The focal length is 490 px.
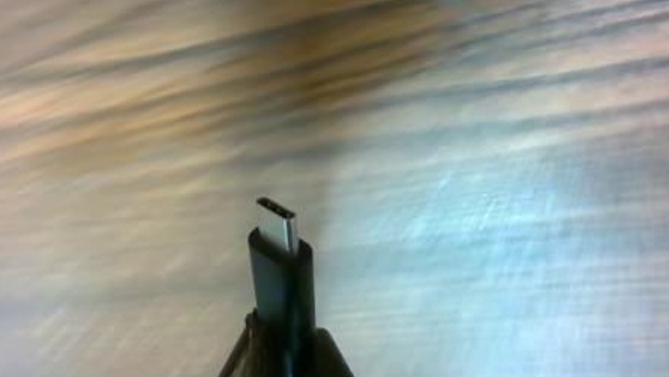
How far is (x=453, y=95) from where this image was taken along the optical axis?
11.3cm

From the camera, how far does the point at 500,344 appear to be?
0.152m

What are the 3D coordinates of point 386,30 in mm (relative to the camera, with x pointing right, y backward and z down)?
(11, -108, -35)

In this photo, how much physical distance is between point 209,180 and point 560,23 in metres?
0.094

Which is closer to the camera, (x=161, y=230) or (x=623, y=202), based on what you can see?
(x=623, y=202)

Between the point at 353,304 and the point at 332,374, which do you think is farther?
the point at 353,304

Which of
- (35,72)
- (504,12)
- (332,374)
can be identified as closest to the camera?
(332,374)

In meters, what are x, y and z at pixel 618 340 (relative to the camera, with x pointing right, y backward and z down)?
(0.081, -0.144, 0.043)

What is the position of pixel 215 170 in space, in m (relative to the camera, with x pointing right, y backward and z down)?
(-0.033, -0.133, -0.005)

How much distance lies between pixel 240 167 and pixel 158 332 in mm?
80

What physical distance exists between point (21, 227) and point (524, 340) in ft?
0.535

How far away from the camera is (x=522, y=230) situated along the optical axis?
0.130 m

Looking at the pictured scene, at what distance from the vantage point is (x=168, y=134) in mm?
129

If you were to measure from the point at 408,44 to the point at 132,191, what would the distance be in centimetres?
8.9

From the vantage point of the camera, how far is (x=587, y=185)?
0.121m

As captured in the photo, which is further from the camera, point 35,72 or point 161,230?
point 161,230

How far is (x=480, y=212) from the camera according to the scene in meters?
0.128

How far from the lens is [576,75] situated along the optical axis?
0.354 ft

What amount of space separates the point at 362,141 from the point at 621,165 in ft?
0.199

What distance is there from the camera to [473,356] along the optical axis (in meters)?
0.156

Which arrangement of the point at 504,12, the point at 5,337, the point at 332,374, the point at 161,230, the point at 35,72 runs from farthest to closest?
the point at 5,337 → the point at 161,230 → the point at 35,72 → the point at 504,12 → the point at 332,374

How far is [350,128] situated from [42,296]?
0.133 metres

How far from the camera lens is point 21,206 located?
14.9cm
